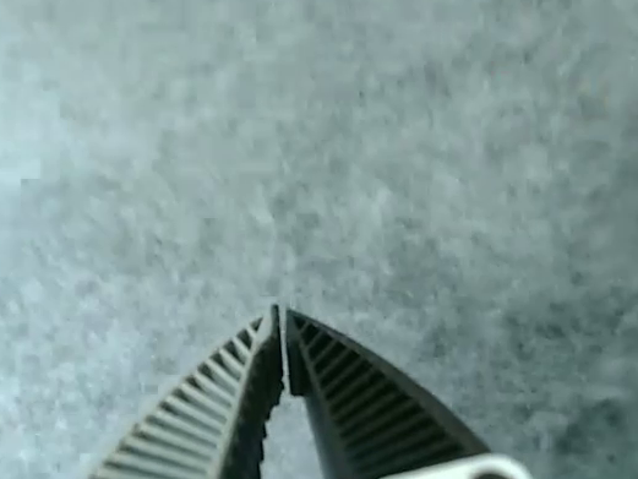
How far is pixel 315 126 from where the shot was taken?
0.17 metres

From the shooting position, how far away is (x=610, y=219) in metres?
0.15

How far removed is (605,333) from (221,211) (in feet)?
0.37

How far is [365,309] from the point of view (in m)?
0.16

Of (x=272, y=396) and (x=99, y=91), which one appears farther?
(x=99, y=91)

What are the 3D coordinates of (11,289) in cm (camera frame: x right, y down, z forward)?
(-9.7, 1.6, 17.7)

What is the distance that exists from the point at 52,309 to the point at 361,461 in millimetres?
128

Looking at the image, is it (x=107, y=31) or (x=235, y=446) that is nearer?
(x=235, y=446)

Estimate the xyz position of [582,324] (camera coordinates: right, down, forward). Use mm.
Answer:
(69, 22, 145)

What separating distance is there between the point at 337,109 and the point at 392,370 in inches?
3.54

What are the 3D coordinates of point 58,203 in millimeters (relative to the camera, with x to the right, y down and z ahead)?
(-83, -11, 178)

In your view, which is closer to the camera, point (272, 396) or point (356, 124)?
point (272, 396)

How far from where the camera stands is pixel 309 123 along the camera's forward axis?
0.546ft

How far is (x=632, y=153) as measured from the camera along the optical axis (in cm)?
14.9

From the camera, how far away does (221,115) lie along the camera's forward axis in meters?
0.17

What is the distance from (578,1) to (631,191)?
0.06m

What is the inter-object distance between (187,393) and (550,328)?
0.10m

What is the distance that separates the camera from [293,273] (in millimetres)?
161

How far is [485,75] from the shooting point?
15.8 cm

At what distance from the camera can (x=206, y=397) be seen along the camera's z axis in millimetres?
94

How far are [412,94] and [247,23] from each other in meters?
0.06
